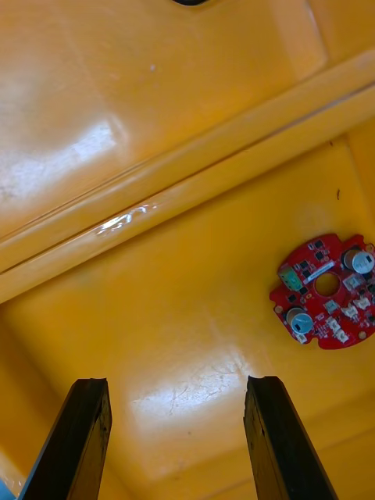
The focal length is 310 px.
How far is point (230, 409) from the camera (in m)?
0.274
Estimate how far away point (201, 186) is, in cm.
16.4
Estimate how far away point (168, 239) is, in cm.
23.6
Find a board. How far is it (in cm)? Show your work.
Pixel: (324, 291)
Edge pixels: (322, 236), (322, 348)
Size in the image = 348 - 236 = 112 px
Actual size ≈ 9.0 cm
Distance from the camera = focal length * actual size / size in the image = 310 * 9.0 / 112 = 24.9 cm
